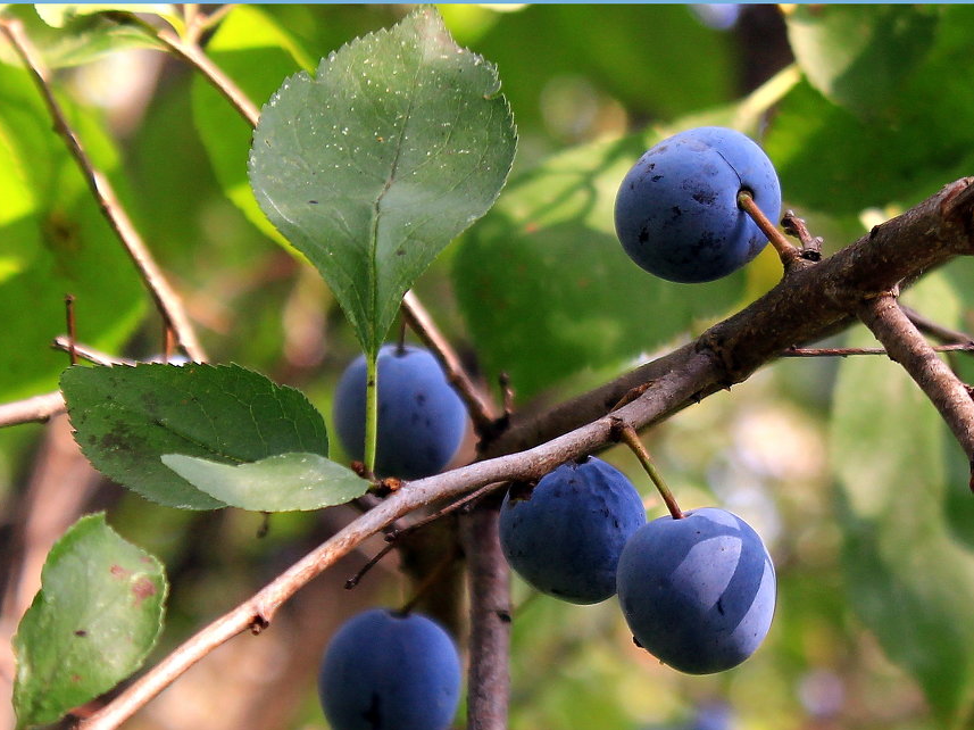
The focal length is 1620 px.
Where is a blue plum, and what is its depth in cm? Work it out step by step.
Location: (697, 590)
Opposite edges: (667, 517), (729, 668)
Apparent size = √((729 − 667)² + (668 − 517)²) = 163 px
Actual size ≈ 1.8 cm
Distance from the camera = focal length × actual size / apparent size = 1620 × 1.8 / 163 = 17.9 cm
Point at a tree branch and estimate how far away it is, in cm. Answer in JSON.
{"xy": [932, 246], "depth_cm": 16.6}
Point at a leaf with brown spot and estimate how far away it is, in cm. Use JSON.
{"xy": [86, 623], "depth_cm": 17.0}
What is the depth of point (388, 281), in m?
0.177
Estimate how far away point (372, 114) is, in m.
0.179
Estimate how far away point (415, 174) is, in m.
0.178
